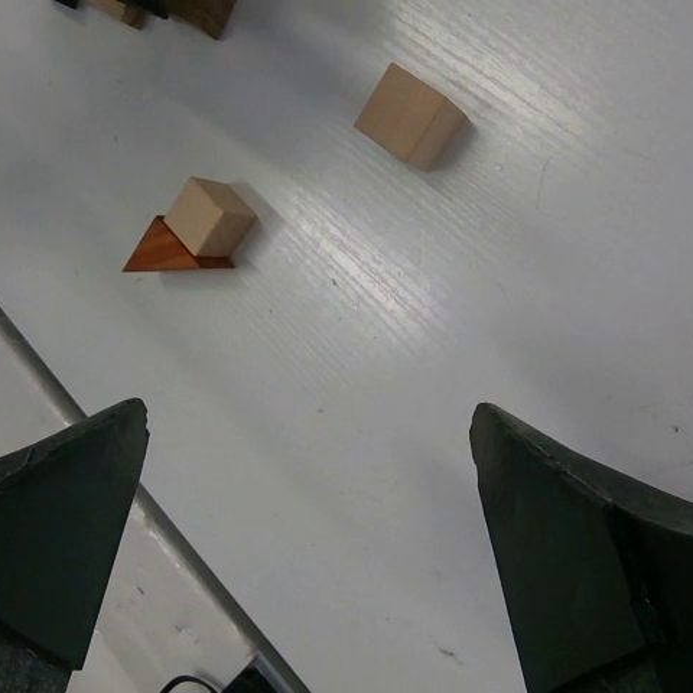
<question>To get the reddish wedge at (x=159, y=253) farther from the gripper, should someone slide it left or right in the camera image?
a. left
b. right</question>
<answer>a</answer>
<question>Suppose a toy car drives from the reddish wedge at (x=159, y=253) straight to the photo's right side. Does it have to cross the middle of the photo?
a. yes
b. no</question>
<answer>a</answer>
